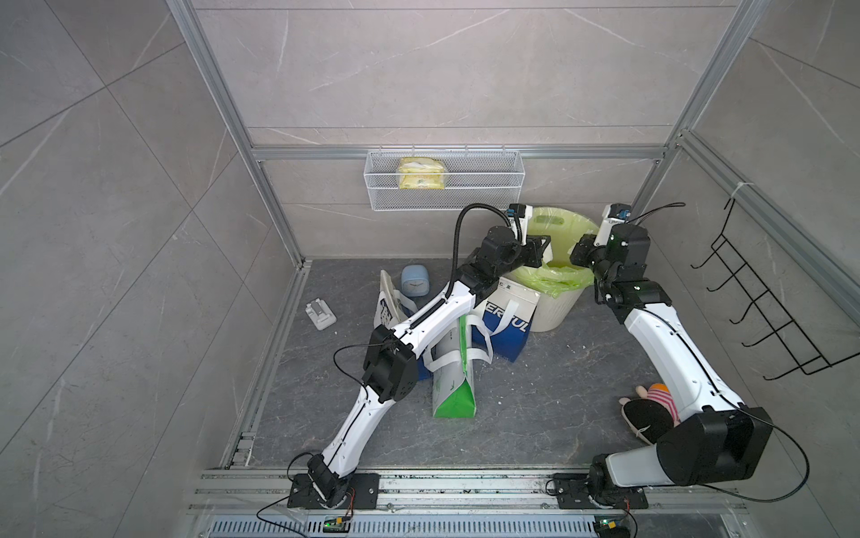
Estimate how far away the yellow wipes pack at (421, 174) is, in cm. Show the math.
Actual size ≈ 12.1 cm
Opposite edges: (399, 174), (443, 174)
Size in the image = 443 − 399 = 44 px
Focal length ≈ 330 px
Depth = focal length × actual size ÷ size in the image = 330 × 12.1 ÷ 44 = 90.8 cm
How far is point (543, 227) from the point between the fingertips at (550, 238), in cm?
17.5
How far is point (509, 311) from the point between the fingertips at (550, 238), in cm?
20.7
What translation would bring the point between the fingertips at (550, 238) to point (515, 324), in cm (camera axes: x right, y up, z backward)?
-7.7, -21.7, -4.2
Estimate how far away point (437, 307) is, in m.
0.621
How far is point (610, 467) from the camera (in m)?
0.643
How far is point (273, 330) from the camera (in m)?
1.099
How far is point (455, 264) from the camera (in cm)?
66.7
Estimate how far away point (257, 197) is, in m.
1.016
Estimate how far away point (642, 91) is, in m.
0.833
